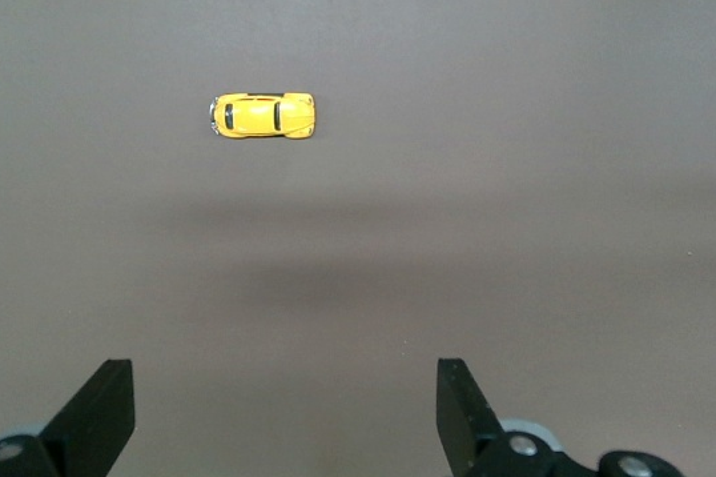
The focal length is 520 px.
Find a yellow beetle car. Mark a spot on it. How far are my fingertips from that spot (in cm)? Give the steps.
Where the fingertips would meet: at (287, 368), depth ≈ 16.4 cm
Yellow beetle car: at (242, 115), depth ≈ 52.5 cm
Ahead = object depth - fingertip depth = 52.5 - 16.4 = 36.1 cm
Right of the fingertips ≈ -6.8 cm
Down from the fingertips ≈ -12.1 cm
Total distance = √(ahead² + right² + down²) = √(36.1² + (-6.8)² + (-12.1)²) = 38.7 cm
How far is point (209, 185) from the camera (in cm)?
56.8
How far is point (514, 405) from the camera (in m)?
0.620
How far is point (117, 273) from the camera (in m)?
0.587
